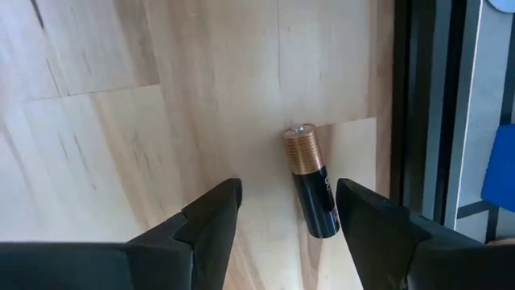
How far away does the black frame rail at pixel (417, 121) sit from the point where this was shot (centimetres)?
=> roughly 11 centimetres
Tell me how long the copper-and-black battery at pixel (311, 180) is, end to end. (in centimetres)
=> roughly 5 centimetres
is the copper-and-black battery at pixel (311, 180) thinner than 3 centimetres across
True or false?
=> true
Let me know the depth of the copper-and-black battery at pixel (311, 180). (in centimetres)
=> roughly 10 centimetres
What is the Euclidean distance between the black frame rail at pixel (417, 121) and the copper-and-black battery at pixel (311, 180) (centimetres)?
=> roughly 6 centimetres
